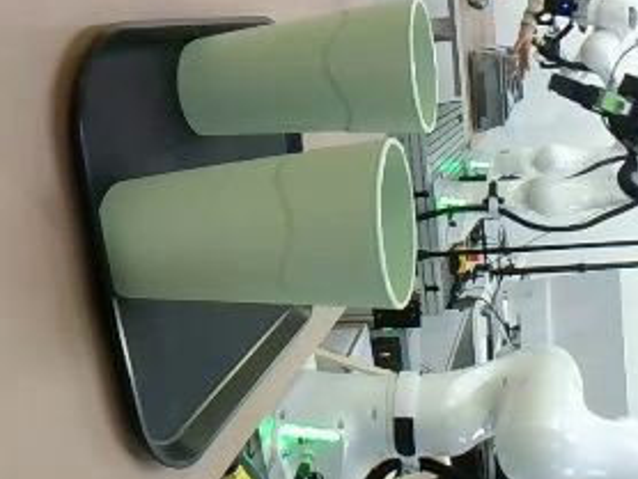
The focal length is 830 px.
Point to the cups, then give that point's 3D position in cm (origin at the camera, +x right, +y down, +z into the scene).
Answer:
(278,218), at (-1.9, -1.0, 39.2)

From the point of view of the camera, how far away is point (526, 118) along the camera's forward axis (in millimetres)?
3341

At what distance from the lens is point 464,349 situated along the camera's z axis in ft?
9.332

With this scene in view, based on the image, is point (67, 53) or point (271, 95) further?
point (271, 95)

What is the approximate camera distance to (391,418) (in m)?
1.009

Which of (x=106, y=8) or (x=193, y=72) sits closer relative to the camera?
(x=106, y=8)

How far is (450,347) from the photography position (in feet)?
9.671

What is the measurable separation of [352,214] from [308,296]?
5.5 centimetres

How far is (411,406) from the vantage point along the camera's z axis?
100.4cm

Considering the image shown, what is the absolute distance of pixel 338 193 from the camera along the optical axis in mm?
381

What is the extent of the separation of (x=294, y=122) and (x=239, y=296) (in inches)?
5.64

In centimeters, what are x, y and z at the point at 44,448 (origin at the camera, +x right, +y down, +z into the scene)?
(-13.6, 9.8, 38.1)

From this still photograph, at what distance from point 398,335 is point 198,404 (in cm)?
237.2

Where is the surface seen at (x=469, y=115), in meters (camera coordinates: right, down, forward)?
(0.463, -0.392, 2.550)

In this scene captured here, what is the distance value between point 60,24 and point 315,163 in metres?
0.155

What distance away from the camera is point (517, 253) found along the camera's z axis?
119.12 inches

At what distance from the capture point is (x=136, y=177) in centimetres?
48.0
